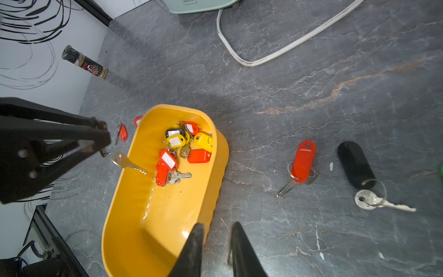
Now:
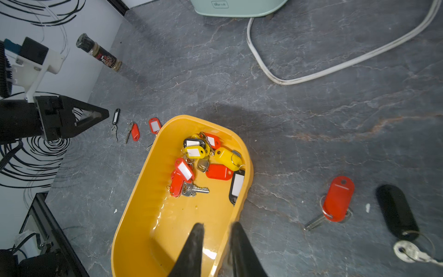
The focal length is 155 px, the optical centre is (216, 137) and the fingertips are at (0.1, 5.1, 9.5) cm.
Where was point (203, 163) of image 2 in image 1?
[184, 150]
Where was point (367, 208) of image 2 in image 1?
[330, 166]
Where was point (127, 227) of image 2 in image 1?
[114, 220]
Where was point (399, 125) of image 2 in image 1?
[353, 86]
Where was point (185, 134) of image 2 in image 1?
[165, 125]
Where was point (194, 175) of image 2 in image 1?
[177, 163]
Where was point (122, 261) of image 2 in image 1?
[113, 254]
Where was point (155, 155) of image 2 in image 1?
[137, 149]
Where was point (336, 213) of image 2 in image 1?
[302, 174]
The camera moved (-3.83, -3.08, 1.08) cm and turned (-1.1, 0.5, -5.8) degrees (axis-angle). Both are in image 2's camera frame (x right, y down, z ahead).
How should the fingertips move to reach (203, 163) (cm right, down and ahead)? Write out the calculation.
Same point in image 1: (184, 150)
Lens distortion: small
With the camera's turn undone = (184, 150) rotated by (1.1, -0.5, 5.8) degrees = (182, 144)
Shift in x = 182 - 203 = -21 px
Pixels from centre = 182 - 216 = -34 px
Depth = (focal length · move right - pixels from centre · move ahead) / shift = (155 · (-3.83) - (-34) · 1.08) / (-21) = (-593.65 - (-36.72)) / (-21) = -556.93 / (-21) = 26.5 cm
Right of the camera ≈ -2.4 cm
Down from the camera ≈ 4.0 cm
From the fingertips = (right, down, depth) - fingertips = (-2.4, 4.0, 26.5) - (0.1, 5.1, 9.5) = (-2.5, -1.1, 17.0) cm
Between the fingers? no
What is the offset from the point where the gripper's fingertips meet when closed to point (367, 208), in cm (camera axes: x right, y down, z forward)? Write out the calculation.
Same point in image 1: (330, 166)
Lens distortion: small
With the camera's turn undone = (330, 166) rotated by (1.1, -0.5, 5.8) degrees = (324, 174)
Shift in x = 324 - 367 = -43 px
Pixels from centre = 324 - 216 = 108 px
Depth = (focal length · move right - pixels from centre · move ahead) / shift = (155 · (-3.83) - 108 · 1.08) / (-43) = (-593.65 - 116.64) / (-43) = -710.29 / (-43) = 16.5 cm
Right of the camera ≈ 16.0 cm
Down from the camera ≈ 7.0 cm
From the fingertips = (right, down, depth) - fingertips = (16.0, 7.0, 16.5) - (0.1, 5.1, 9.5) = (15.9, 1.9, 7.0) cm
Between the fingers? no
